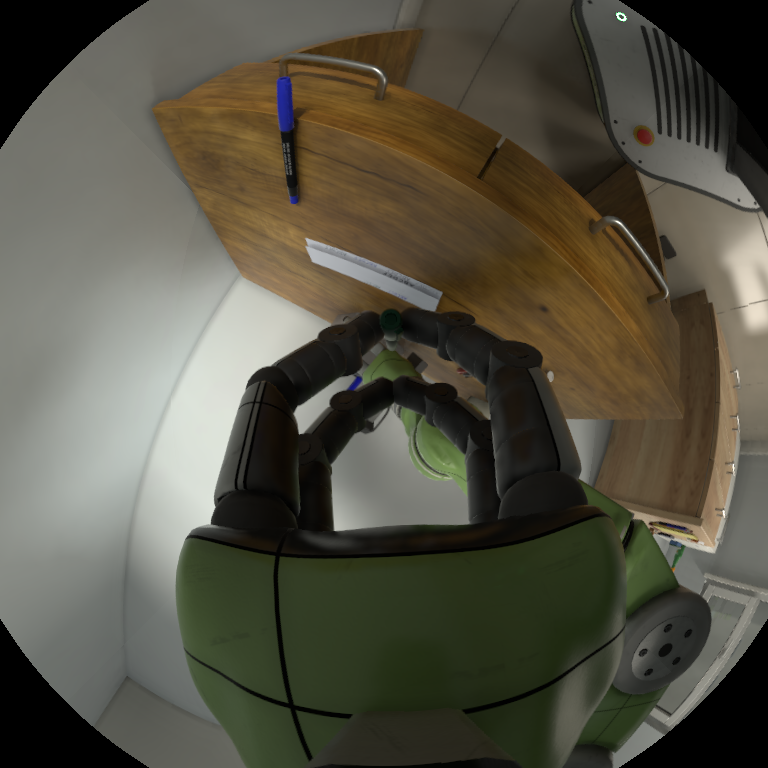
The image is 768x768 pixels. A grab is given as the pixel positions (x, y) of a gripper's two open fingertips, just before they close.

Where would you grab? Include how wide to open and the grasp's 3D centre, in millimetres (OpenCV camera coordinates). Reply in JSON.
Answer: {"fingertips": [[277, 144], [306, 152]], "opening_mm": 32, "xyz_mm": [-76, -194, 154]}

